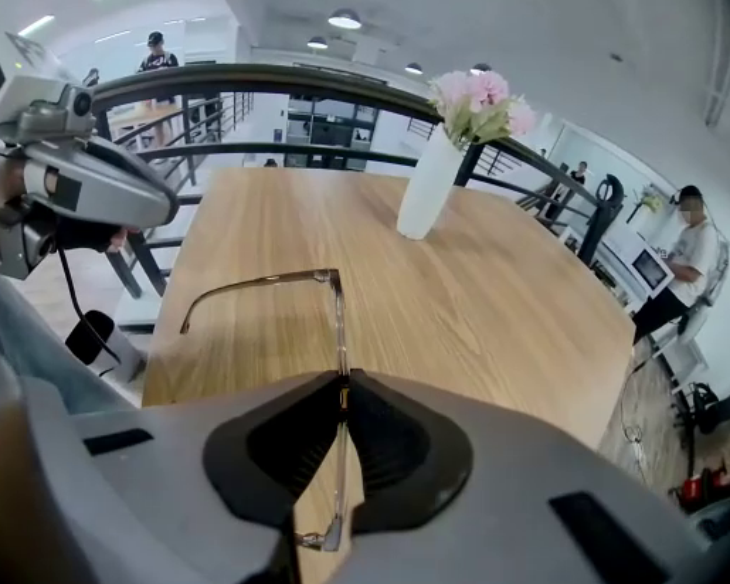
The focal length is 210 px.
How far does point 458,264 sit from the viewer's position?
380 mm

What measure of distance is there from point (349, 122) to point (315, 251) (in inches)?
225.82

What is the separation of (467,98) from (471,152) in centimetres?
75.1

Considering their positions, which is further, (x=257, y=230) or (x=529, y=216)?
(x=529, y=216)

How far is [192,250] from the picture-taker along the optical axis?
24.2 cm

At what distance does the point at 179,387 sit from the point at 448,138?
44.4 cm

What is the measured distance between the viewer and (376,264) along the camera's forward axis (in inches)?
12.70

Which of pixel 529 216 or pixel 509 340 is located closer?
pixel 509 340

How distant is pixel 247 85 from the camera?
349 mm

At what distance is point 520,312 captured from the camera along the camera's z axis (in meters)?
0.336

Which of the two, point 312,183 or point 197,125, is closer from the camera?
point 312,183

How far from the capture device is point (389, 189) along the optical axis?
53.8 cm

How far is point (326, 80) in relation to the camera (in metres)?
0.406

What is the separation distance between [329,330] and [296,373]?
0.058 metres

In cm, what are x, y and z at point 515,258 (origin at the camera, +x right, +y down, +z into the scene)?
(36.5, -7.2, 46.2)

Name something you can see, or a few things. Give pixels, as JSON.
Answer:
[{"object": "glasses", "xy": [340, 323]}]

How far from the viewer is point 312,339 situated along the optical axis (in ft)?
0.721

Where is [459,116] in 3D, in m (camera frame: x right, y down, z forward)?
(0.137, -0.235, 0.225)
